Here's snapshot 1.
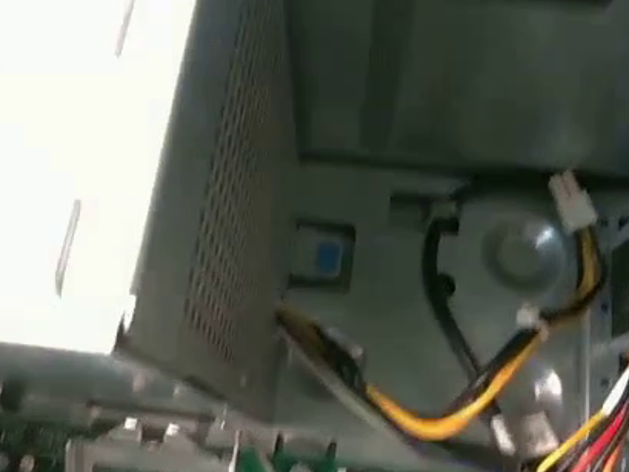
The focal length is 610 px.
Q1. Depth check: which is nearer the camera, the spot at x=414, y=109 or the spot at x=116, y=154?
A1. The spot at x=116, y=154 sits closer.

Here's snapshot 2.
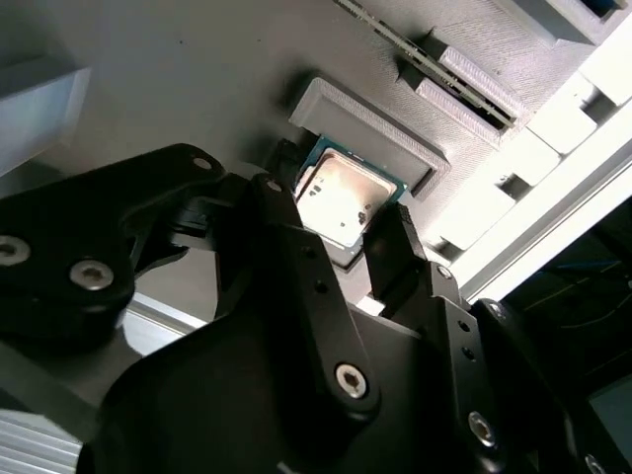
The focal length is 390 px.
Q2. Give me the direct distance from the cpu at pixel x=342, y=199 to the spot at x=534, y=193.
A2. Around 8.6 cm, point to point.

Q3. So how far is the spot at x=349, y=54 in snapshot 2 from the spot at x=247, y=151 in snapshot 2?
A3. I get 5.1 cm.

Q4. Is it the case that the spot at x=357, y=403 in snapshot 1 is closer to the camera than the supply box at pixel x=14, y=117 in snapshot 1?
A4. No.

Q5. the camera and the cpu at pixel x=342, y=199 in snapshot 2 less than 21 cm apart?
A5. Yes.

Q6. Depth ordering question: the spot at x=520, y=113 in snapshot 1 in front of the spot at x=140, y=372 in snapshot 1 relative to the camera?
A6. No.

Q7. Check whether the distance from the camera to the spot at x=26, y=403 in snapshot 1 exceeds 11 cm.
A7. Yes.

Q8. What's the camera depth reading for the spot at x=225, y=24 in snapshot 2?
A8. It's about 12.7 cm away.

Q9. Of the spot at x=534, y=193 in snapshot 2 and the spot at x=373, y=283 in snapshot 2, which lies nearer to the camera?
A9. The spot at x=373, y=283 in snapshot 2 is nearer the lens.

